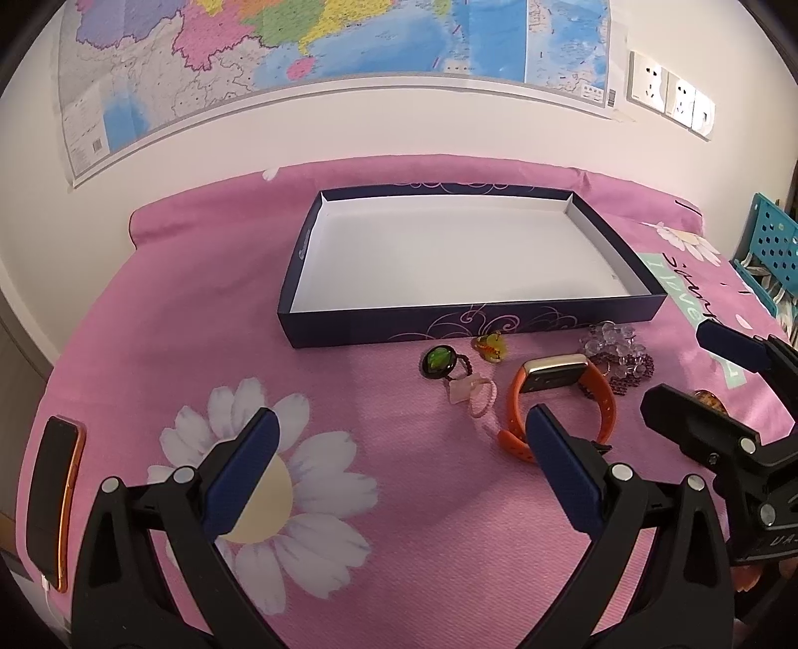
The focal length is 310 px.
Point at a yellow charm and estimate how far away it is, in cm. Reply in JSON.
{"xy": [492, 345], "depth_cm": 18.4}
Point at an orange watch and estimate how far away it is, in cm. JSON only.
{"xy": [549, 373], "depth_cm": 15.5}
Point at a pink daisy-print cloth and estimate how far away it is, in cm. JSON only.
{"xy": [389, 525], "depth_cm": 11.9}
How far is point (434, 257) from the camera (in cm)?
25.6
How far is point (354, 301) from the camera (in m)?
0.22
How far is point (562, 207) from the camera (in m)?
0.32
